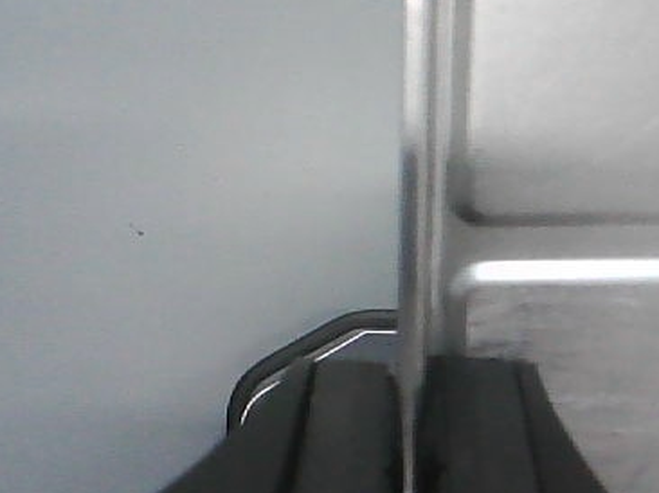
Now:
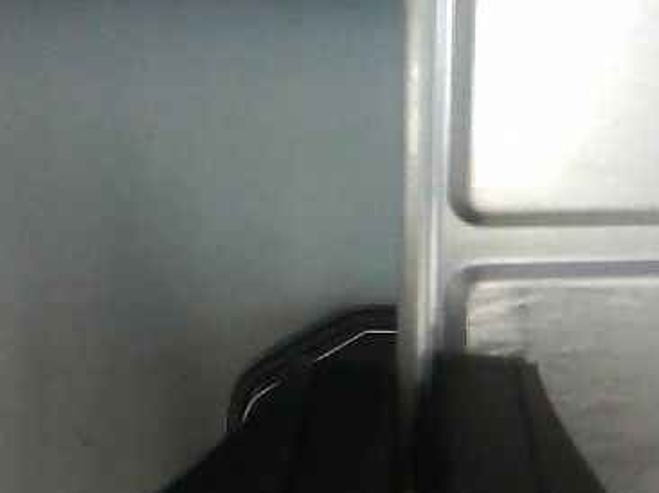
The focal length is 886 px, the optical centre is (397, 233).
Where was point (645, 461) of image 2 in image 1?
[637, 463]
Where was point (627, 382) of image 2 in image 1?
[619, 385]
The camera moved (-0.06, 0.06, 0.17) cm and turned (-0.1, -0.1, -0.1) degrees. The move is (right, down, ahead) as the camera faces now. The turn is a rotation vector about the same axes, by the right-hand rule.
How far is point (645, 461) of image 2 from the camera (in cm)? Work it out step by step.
In image 1: (637, 463)
Lens distortion: small
Without the rotation = (637, 463) rotated by (0.1, 0.1, 0.1) degrees = (638, 462)
Shift in x = 638 - 645 = -7 px, too small to triangulate
Depth by eye ≈ 13.9 cm
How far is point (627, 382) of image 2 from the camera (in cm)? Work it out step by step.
In image 1: (619, 385)
Lens distortion: small
Without the rotation = (619, 385) rotated by (0.1, 0.1, 0.1) degrees = (620, 384)
Shift in x = 620 - 627 = -7 px, too small to triangulate
Depth by eye ≈ 13.5 cm
